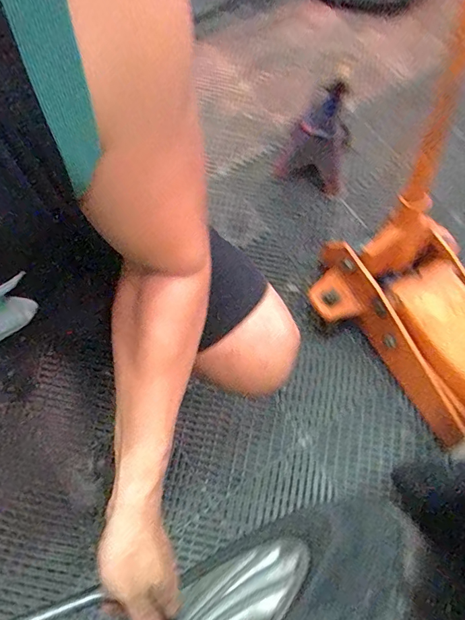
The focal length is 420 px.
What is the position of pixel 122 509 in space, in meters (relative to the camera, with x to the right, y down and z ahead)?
(-0.101, 0.183, 0.383)

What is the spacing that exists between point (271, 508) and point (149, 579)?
41.1 centimetres

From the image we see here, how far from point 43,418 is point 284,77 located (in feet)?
3.487

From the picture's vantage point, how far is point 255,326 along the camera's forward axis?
0.474 meters

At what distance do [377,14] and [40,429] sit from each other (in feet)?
5.415

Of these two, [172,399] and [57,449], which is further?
[57,449]

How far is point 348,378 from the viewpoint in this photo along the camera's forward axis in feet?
2.723

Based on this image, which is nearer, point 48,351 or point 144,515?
point 144,515

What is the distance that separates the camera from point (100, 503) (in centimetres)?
72.6

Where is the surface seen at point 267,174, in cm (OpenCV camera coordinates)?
(8.7, -34.1, 104.7)

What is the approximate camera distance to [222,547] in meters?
0.704

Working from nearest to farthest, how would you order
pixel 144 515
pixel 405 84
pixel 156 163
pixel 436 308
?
1. pixel 156 163
2. pixel 144 515
3. pixel 436 308
4. pixel 405 84

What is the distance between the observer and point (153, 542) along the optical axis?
1.236 feet

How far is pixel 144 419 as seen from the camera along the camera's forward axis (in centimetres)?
38.9

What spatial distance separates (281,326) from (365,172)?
752 mm

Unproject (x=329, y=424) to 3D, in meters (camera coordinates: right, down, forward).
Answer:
(0.186, 0.221, 0.803)

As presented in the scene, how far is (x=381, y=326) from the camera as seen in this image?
0.776 meters

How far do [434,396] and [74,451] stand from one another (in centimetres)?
66.1

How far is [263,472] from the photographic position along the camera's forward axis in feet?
2.490

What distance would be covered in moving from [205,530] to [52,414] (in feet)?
1.139

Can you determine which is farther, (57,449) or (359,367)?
(359,367)

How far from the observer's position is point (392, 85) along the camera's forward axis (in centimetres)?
135.5

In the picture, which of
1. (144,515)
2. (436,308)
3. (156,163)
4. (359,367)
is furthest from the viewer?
(359,367)
